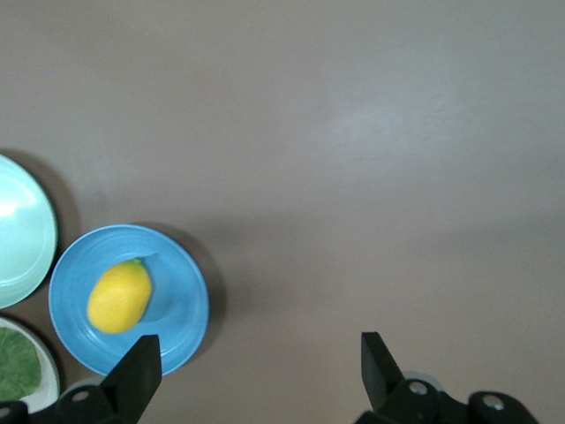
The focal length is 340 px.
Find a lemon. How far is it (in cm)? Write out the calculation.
Pixel: (118, 299)
Endpoints: (103, 331), (139, 259)
Size in the image = √((139 - 103)² + (331 - 259)²) = 80 px
Real size ≈ 8.6 cm
Depth = focal length · real size / size in the image = 340 · 8.6 / 80 = 36.5 cm
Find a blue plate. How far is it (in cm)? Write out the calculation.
Pixel: (177, 311)
Endpoints: (48, 298), (207, 300)
Size in the image = √((207 - 48)² + (300 - 298)²) = 159 px
Real size ≈ 18.8 cm
Depth = focal length · real size / size in the image = 340 · 18.8 / 159 = 40.2 cm
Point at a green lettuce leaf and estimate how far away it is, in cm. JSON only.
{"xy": [20, 368], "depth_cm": 42.8}
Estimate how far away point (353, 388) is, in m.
0.44
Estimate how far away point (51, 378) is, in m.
0.43
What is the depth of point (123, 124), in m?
0.41
